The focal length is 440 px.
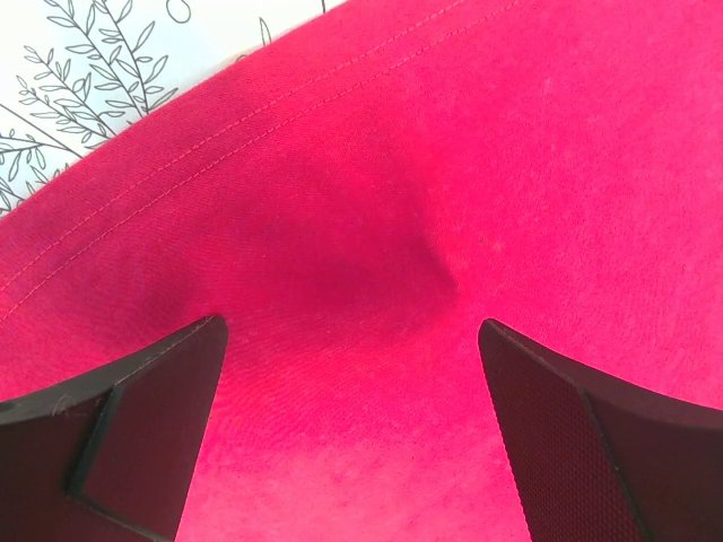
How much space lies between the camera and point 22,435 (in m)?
0.061

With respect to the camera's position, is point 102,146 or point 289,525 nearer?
point 102,146

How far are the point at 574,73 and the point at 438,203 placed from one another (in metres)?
0.058

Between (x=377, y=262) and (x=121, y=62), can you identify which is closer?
(x=121, y=62)

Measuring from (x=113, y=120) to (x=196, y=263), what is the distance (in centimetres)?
4.6

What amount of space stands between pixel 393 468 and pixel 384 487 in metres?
0.011

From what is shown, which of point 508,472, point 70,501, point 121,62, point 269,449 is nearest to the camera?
point 70,501

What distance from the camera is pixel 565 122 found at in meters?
0.144

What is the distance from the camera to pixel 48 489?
0.066 meters

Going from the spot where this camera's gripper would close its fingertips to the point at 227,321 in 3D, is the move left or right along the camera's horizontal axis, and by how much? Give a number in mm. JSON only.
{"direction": "left", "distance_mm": 40}

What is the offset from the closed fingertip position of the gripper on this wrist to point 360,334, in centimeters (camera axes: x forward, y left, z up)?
(1.0, -0.4, -0.3)

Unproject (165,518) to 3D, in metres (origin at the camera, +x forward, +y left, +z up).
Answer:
(0.106, 0.045, -0.059)

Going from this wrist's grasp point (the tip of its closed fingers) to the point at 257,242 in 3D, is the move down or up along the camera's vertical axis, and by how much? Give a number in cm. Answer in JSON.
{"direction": "up", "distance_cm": 2.8}

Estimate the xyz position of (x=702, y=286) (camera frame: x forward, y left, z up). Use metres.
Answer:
(0.176, -0.141, -0.004)

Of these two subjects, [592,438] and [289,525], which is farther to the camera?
[289,525]

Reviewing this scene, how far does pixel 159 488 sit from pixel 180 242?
0.068 meters

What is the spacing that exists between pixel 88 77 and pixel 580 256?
169mm

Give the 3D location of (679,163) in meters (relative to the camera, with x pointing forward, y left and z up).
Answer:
(0.156, -0.116, 0.040)

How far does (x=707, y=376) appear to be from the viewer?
19.4cm

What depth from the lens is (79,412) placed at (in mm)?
73

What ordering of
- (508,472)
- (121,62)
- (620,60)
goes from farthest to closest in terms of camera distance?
(508,472) > (620,60) > (121,62)

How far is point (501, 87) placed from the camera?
0.135 m

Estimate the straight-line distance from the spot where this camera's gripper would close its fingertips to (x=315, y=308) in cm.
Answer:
1.3

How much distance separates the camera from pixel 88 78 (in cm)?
11.8

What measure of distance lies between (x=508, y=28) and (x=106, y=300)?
14.7 centimetres

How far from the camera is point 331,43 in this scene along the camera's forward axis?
0.123 metres

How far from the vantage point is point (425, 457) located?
0.187 m
